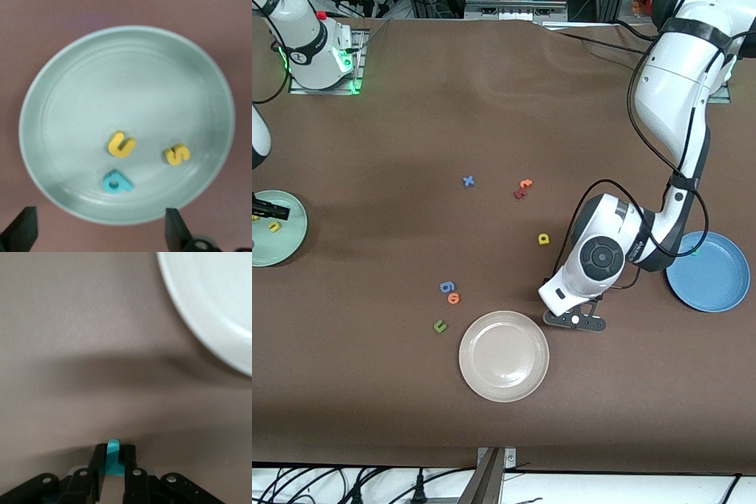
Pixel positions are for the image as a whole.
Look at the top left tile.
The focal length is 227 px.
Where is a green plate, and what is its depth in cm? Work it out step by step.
Position in the image: (76, 78)
Edges: (27, 170), (225, 80)
Apparent size = sqrt((225 - 27)^2 + (170 - 80)^2) = 217 px
True size: about 19.6 cm
Depth = focal length * true size / apparent size = 227 * 19.6 / 217 = 20.5 cm
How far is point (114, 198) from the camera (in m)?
0.254
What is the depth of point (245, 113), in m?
0.236
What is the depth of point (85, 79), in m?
0.204
